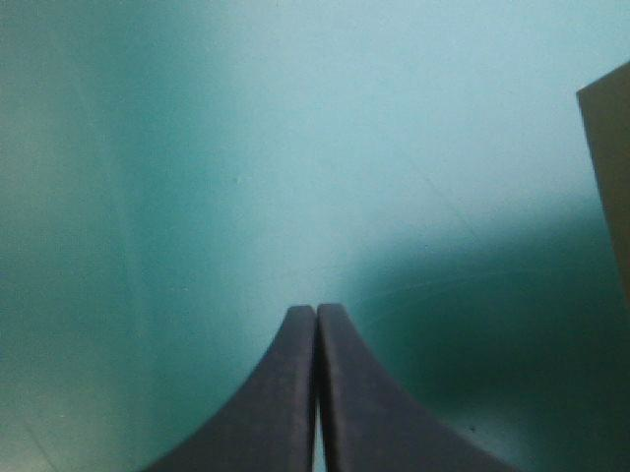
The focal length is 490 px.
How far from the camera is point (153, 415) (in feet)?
0.90

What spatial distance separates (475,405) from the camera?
0.30m

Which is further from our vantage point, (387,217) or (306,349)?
(387,217)

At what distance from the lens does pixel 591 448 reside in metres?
0.30

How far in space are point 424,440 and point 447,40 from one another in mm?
369

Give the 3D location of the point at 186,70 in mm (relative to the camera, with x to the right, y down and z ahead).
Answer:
(-86, -98, 338)

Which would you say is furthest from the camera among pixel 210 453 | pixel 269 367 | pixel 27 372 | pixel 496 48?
pixel 496 48

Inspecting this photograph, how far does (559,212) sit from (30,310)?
35.0 cm

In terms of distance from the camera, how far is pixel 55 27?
33.3 cm

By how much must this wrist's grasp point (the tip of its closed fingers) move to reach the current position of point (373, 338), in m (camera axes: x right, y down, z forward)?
(0.037, 0.048, 0.184)

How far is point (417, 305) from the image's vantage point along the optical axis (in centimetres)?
31.4

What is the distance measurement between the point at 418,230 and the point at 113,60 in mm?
238

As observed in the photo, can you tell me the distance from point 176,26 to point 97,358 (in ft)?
0.74

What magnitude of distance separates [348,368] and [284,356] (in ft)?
0.04

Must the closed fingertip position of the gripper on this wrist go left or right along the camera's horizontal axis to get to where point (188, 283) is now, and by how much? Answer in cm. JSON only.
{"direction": "left", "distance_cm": 7.7}

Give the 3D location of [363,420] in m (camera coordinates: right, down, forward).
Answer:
(0.008, 0.030, 0.070)

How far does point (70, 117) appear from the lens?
317 millimetres

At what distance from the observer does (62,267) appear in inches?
11.46

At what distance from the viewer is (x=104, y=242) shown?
29.8cm

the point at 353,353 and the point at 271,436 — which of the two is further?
the point at 353,353

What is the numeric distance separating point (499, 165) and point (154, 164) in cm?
24.2

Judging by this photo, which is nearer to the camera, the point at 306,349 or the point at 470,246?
the point at 306,349

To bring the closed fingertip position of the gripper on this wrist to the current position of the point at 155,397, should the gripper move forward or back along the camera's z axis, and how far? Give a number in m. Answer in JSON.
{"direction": "forward", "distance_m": 0.157}

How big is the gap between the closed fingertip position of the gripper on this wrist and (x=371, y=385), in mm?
41

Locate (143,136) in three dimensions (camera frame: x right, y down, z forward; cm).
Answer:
(-11.0, -5.0, 32.0)

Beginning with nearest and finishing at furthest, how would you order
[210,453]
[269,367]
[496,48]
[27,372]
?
1. [210,453]
2. [269,367]
3. [27,372]
4. [496,48]

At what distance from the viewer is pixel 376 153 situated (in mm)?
346
